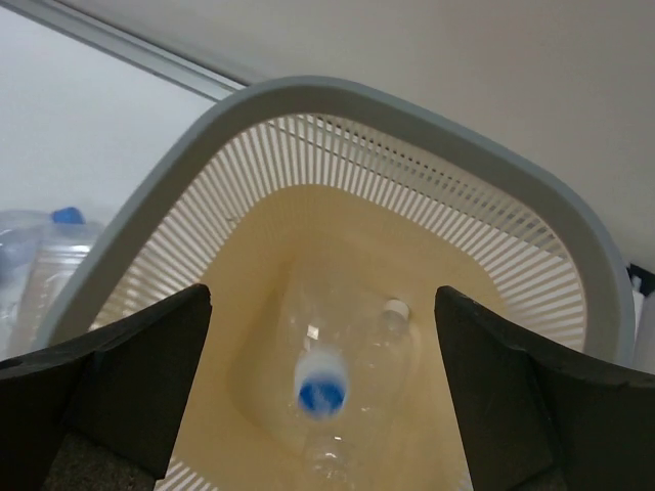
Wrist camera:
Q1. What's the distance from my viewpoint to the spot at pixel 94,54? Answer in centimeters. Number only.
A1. 59.2

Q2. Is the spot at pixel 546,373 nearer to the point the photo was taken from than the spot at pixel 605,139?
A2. yes

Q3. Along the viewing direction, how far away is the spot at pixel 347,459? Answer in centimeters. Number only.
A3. 41.4

